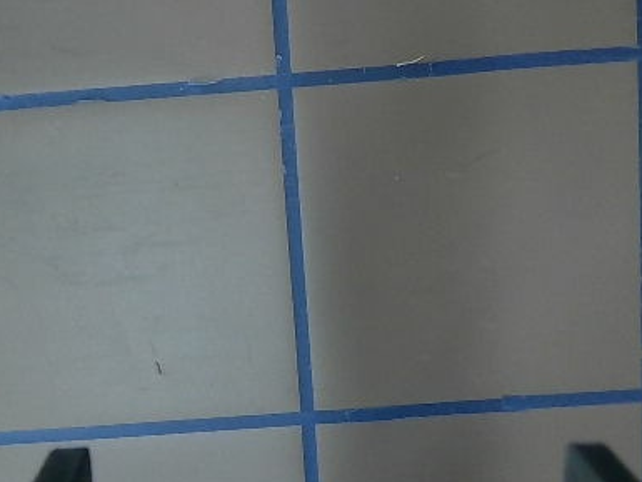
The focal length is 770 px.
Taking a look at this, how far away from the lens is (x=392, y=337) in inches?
21.74

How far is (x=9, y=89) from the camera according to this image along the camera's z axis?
506 mm

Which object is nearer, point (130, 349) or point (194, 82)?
point (194, 82)

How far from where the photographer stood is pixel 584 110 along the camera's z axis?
52.7 cm

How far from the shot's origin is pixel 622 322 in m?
0.557

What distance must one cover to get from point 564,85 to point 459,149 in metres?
0.081

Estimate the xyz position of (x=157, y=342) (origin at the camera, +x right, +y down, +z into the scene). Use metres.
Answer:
(-0.116, 0.072, 0.546)

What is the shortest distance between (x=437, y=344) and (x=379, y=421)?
0.227 feet

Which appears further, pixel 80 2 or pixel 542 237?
pixel 542 237

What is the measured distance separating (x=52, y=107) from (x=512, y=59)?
0.312 metres

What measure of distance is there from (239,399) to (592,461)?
0.434 meters

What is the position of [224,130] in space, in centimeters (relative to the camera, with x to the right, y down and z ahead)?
(-6.6, -7.5, 51.9)

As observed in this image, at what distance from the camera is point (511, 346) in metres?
0.557

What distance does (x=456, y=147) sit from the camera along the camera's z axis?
528mm

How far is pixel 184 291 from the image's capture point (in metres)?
0.539

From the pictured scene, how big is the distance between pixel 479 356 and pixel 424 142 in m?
0.155

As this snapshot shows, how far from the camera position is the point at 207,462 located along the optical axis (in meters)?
0.565

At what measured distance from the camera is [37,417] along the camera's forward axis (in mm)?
552

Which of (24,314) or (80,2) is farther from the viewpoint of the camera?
(24,314)

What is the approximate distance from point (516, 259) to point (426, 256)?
6.2 cm

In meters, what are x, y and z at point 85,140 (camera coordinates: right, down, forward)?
(-0.161, -0.068, 0.515)
